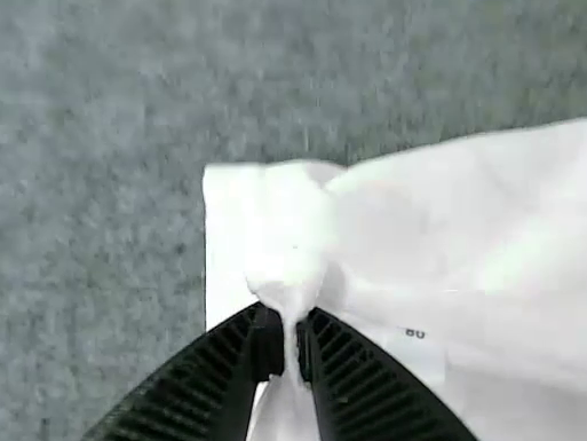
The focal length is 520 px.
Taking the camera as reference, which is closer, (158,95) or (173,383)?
(173,383)

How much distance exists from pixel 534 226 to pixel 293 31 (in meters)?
0.103

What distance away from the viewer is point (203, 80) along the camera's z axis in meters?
0.184

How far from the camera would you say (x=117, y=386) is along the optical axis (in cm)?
18.2

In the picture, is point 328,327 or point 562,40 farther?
point 562,40

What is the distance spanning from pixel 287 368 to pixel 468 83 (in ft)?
0.389

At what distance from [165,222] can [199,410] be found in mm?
101

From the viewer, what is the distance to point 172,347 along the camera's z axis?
0.594 feet

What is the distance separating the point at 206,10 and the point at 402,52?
2.75 inches

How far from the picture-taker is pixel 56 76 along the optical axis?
184 mm

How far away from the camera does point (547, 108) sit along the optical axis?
17.9 cm

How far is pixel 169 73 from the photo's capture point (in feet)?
0.605

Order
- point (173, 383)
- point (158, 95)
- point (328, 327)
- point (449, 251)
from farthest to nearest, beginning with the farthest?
point (158, 95), point (449, 251), point (328, 327), point (173, 383)

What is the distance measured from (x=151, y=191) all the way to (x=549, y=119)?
14.0cm

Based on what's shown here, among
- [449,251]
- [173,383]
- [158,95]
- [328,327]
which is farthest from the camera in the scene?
[158,95]

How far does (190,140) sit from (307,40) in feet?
0.175

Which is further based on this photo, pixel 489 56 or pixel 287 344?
pixel 489 56

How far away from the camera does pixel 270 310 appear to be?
0.404 feet

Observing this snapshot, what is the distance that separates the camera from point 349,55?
18.2 centimetres

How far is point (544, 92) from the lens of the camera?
0.180 meters

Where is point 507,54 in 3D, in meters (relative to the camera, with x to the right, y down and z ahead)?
(0.074, -0.058, 0.181)

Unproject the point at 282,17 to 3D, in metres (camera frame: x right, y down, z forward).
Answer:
(-0.004, -0.071, 0.184)

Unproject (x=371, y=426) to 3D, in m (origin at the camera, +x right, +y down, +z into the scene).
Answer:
(0.013, 0.034, 0.085)
